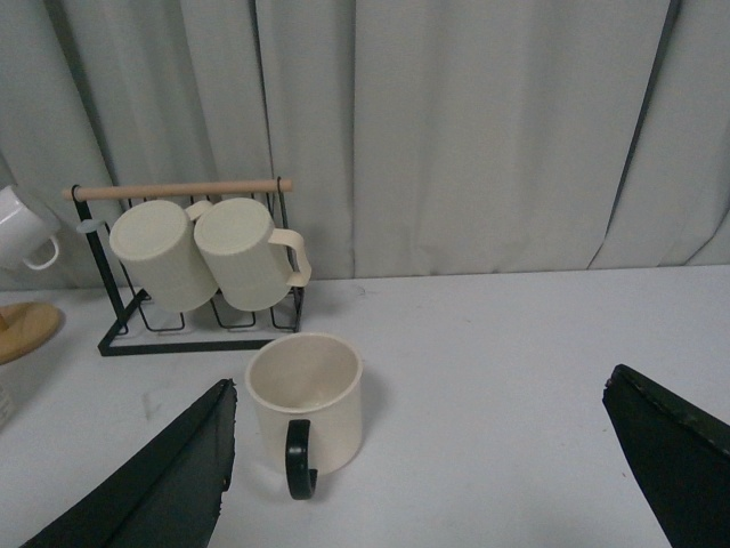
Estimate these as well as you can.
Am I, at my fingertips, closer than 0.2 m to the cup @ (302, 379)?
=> No.
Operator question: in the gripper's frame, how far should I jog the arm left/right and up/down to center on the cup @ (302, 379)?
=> 0.068 m left, 0.228 m down.
